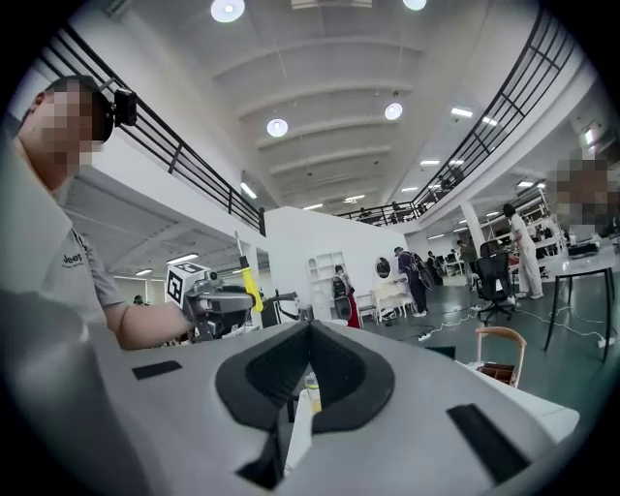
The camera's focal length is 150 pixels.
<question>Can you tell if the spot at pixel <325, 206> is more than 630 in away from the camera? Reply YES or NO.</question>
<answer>NO</answer>
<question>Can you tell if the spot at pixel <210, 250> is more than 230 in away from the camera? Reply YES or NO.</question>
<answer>NO</answer>
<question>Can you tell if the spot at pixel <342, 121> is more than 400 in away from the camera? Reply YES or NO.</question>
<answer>NO</answer>
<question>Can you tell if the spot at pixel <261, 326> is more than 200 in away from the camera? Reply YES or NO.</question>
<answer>NO</answer>
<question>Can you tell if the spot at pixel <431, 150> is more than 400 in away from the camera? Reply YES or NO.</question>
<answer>NO</answer>
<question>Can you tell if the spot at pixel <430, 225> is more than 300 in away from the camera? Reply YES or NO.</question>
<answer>NO</answer>
